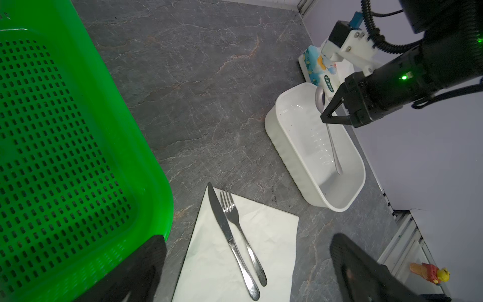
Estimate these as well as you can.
Question: Estimate the straight-line distance from the gripper tips to the knife. Report lengths in cm.
Answer: around 24.3 centimetres

Question: How far apart are the fingertips and the white tub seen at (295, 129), in cm?
Answer: around 35.7 centimetres

Question: How far is it from the fingertips to the fork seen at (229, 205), in cm?
Answer: around 20.7 centimetres

